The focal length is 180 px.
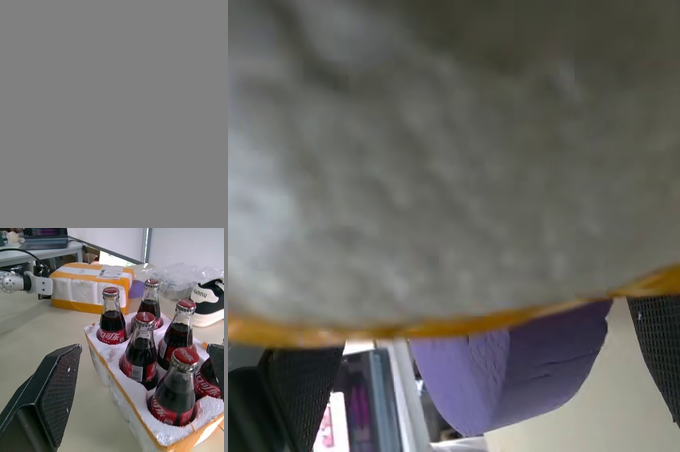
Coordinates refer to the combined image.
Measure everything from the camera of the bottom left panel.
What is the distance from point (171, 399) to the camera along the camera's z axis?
20.5 cm

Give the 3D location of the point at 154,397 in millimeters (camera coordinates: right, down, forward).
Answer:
(54, 73, 230)

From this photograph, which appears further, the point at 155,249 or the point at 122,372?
the point at 155,249

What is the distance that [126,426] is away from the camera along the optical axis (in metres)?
0.302

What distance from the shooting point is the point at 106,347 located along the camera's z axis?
321mm

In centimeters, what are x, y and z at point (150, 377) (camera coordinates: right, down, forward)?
(6.0, 5.8, 28.0)

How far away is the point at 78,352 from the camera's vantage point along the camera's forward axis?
0.096 metres

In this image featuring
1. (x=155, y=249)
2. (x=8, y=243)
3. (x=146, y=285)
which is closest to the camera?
(x=146, y=285)

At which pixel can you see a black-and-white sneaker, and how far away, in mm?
(217,298), 500 mm

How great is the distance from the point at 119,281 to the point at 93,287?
79 mm

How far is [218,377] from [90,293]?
505mm

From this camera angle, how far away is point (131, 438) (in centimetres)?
28.7

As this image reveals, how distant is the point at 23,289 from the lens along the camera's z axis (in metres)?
0.527

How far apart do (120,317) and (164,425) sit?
18.3 cm

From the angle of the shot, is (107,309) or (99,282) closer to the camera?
(107,309)

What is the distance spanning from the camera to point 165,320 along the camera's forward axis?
0.379m

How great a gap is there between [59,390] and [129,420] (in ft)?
0.774

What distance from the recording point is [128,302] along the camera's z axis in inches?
25.08
